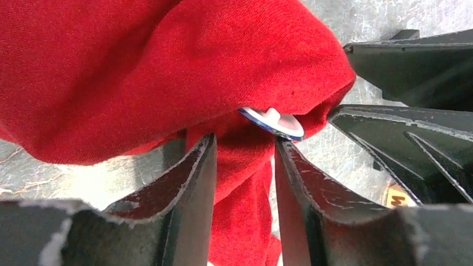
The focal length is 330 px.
- Hey, is the hand aimed at the garment at (102, 49) to within about 5 cm? Write 1 for yes and 0 for no.
- 0
- What is the forward (approach-axis) distance from the jaw tips to the garment at (102, 49)? Measure in centimeters.
- Still 1.9 cm.
